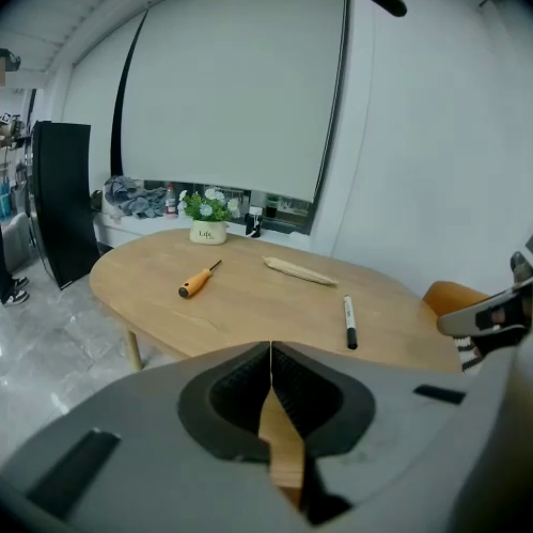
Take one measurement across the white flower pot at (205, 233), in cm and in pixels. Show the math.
True span ≈ 12.1 cm
Opposite edges: (190, 232), (226, 233)
Span in pixels = √((226 - 190)² + (233 - 232)²) = 36 px
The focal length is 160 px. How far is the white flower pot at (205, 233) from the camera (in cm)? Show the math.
Distance from the camera = focal length · true span / span in pixels = 160 · 12.1 / 36 = 53.8 cm
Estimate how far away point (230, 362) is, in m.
0.076
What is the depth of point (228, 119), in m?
0.707
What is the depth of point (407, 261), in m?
0.618
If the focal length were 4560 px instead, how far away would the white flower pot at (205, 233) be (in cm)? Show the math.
Distance from the camera = focal length · true span / span in pixels = 4560 · 12.1 / 36 = 1532.7 cm
